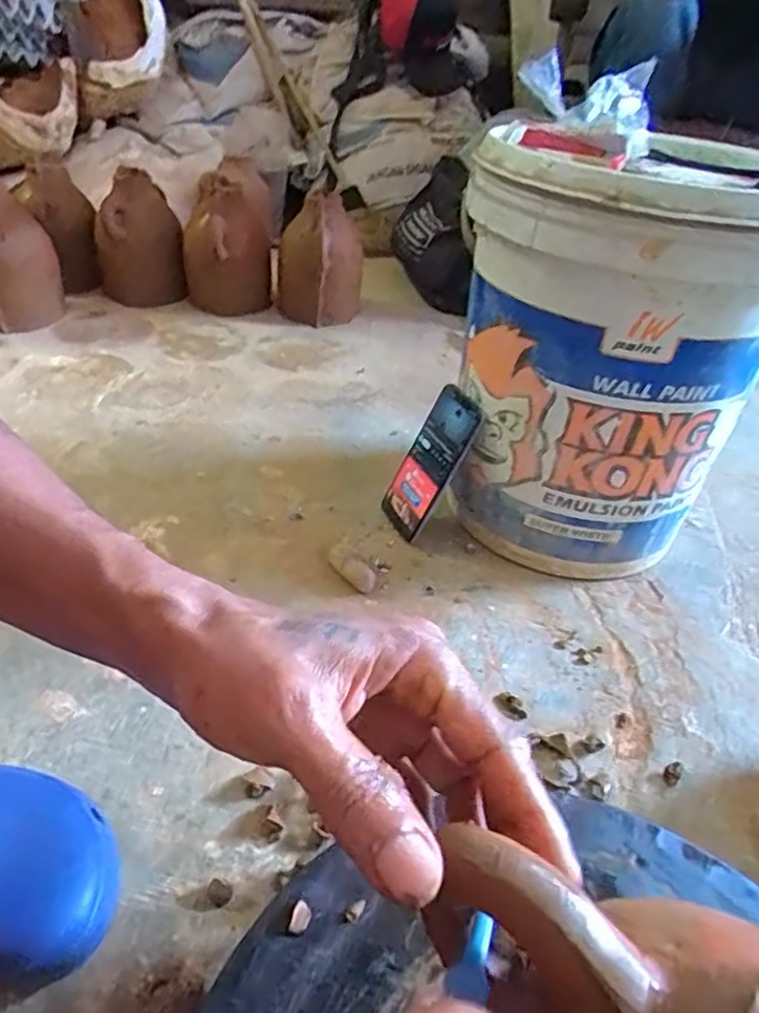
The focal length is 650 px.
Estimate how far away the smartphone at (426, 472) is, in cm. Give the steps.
Edges: (468, 397), (396, 529)
Physical size across the line of sight ≈ 16.0 cm
Size in the image = √((468 − 396)² + (529 − 397)²) = 150 px
Depth = focal length × physical size / size in the image = 650 × 16.0 / 150 = 69.3 cm
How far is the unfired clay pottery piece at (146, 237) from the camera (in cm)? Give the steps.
Edges: (133, 167), (143, 307)
Physical size across the line of sight ≈ 24.3 cm
Size in the image = √((143 − 133)² + (307 − 167)²) = 140 px
Depth = focal length × physical size / size in the image = 650 × 24.3 / 140 = 112.8 cm
